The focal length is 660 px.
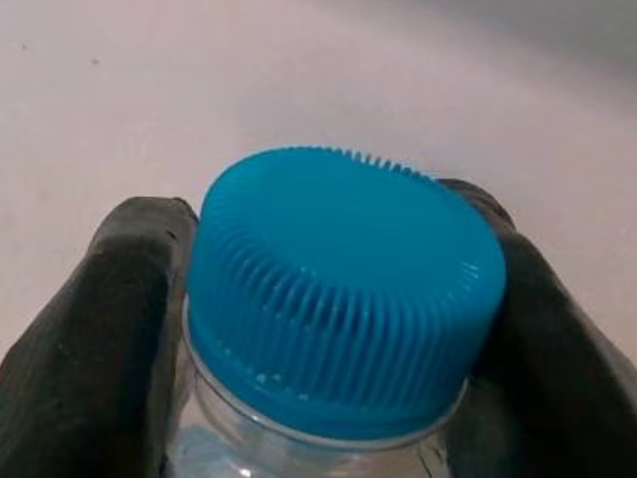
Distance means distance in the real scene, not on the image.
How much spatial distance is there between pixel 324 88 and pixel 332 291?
0.058 meters

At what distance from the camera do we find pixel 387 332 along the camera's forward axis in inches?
2.50

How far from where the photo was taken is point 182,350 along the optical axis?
70mm

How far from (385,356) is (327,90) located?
2.41 inches

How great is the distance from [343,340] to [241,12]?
69 mm

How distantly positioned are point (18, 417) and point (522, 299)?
0.050 meters

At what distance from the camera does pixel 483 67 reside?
4.04 inches

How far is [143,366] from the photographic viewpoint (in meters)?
0.061

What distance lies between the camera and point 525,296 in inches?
2.80

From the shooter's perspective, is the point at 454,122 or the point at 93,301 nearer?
the point at 93,301

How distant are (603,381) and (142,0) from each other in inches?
3.70

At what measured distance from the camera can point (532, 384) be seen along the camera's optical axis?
0.065 meters

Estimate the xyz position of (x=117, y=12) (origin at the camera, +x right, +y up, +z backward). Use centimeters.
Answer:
(-3.7, 4.2, -11.6)

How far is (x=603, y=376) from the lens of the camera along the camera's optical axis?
65 millimetres

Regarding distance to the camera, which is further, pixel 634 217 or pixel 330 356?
pixel 634 217

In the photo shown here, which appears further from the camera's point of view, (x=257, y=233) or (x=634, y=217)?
(x=634, y=217)

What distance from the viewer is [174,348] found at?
69mm

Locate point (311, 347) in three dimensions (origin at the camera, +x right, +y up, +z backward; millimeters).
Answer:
(-1, -10, -63)

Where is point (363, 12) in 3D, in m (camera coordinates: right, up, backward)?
(0.007, 0.036, -0.104)

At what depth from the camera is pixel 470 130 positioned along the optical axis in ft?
0.354

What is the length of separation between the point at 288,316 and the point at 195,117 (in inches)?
2.81
